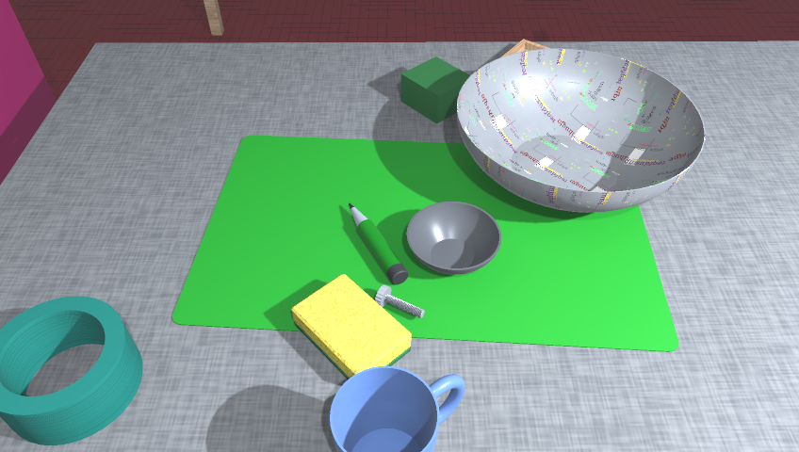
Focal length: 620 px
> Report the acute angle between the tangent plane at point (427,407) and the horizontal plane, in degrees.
around 87 deg
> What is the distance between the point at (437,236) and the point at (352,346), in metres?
around 0.158 m
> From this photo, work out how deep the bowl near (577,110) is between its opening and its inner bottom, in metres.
around 0.075 m
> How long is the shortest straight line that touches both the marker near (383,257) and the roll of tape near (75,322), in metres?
around 0.219 m
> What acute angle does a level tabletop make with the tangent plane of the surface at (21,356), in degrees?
around 90 deg
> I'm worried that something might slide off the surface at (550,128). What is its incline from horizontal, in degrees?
around 30 deg
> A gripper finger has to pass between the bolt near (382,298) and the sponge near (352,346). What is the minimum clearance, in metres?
around 0.005 m
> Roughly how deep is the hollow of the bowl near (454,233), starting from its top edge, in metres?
around 0.029 m
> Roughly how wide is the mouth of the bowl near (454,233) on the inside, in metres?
around 0.084 m
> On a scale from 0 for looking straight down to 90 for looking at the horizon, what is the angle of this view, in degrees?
around 44 deg
